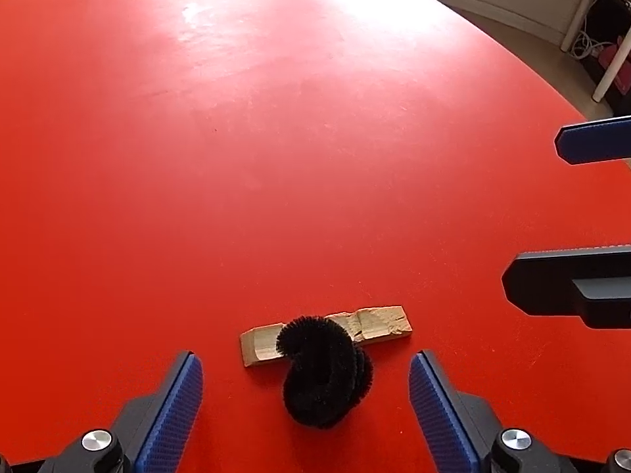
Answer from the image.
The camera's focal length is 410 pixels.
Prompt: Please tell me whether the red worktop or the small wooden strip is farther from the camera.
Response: the red worktop

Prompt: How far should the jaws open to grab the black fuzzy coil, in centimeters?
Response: ~2.6cm

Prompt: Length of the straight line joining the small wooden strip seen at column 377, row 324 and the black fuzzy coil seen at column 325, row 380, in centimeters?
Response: ~3.5cm

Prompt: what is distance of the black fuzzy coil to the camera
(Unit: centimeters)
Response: ~11.4cm

